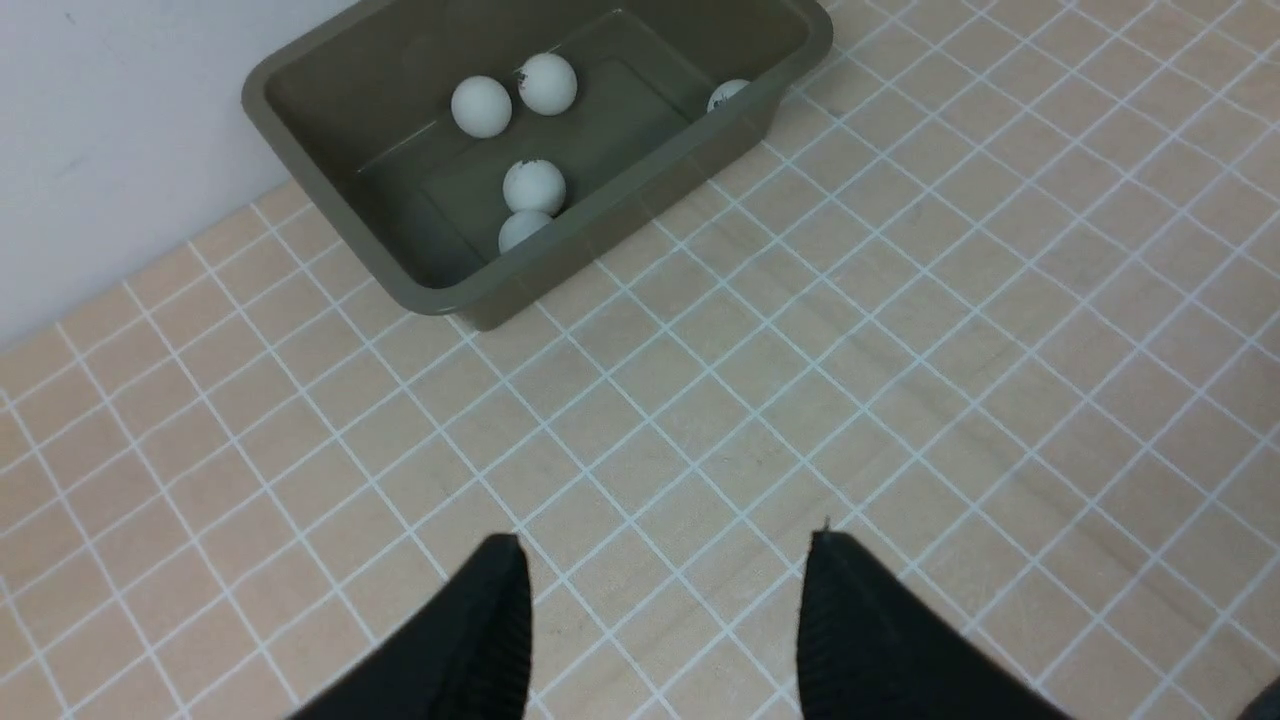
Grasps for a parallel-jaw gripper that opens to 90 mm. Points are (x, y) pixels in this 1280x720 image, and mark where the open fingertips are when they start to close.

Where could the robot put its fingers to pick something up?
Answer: [[540, 130], [588, 89]]

